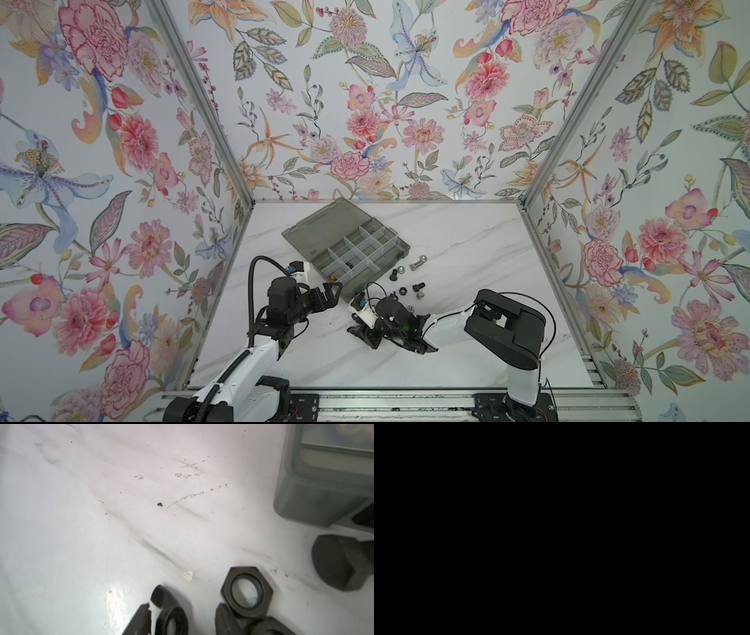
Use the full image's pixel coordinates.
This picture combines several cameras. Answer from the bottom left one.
What lateral offset do the fingertips have to make up to be aligned with the organizer box at [322, 489]?
1) 6.5 cm right
2) 6.5 cm left
Answer: 1
Could you tell me how far to the left or right the black hex bolt at [359, 563] is from the fingers?
1) 8.1 cm right
2) 8.1 cm left
Answer: 1
how far in front of the tool tip is the organizer box at [322, 489], along the approach
Answer: 1.4 cm.
